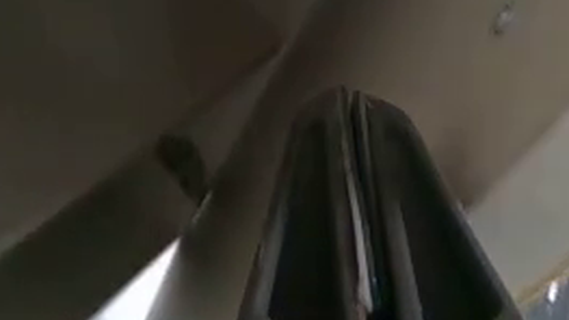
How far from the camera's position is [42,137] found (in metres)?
0.363

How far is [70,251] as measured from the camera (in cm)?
59.0

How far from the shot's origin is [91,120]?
1.265 feet

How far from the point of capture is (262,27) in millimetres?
517

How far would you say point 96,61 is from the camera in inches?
16.29

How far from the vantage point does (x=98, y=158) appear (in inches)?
14.60

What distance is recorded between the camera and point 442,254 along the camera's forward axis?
0.092m
